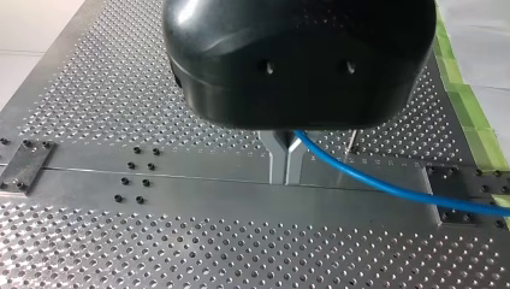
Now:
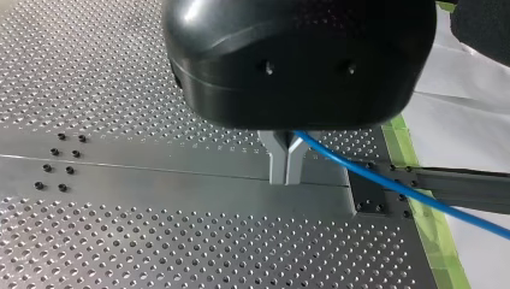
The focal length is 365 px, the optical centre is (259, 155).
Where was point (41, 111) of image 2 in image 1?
[117, 126]
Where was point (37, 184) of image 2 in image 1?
[117, 197]
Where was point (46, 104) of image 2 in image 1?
[121, 119]
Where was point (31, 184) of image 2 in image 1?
[111, 197]
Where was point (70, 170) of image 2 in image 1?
[146, 182]
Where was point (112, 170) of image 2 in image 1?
[185, 181]
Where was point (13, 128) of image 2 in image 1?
[93, 143]
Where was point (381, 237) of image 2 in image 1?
[472, 250]
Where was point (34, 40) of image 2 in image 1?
[107, 59]
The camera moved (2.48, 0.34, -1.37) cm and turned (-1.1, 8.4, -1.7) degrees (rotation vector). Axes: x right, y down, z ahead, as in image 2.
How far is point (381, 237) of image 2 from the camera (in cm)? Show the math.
Same point in image 1: (472, 250)
Lens distortion: small
With the camera's turn undone = (472, 250) rotated by (1.1, -8.4, 1.7) degrees = (402, 241)
Shift in x = 402 - 381 = 21 px
Pixels from centre = 402 - 259 = 143 px
Depth = (focal length · move right - pixels from centre · move ahead) / shift = (365 · 2.48 - 143 · (-1.37)) / 21 = (905.2 - (-195.91)) / 21 = 1101.11 / 21 = 52.4 cm
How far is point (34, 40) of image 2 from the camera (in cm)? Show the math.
Same point in image 1: (107, 59)
Lens distortion: small
With the camera's turn undone = (107, 59) rotated by (1.1, -8.4, 1.7) degrees = (42, 38)
Shift in x = 42 - 34 = 8 px, too small to triangulate
Depth ≈ 68.5 cm
